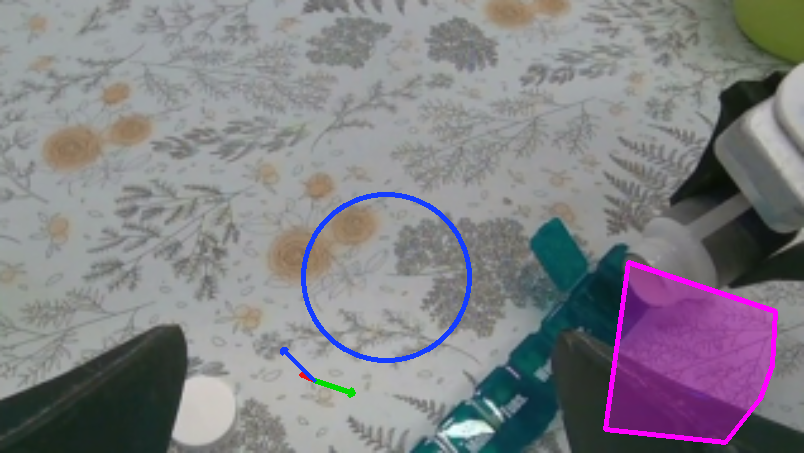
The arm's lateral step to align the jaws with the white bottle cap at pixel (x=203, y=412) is 9.1 centimeters to the left.
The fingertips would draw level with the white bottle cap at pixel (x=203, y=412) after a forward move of 7.5 centimeters.
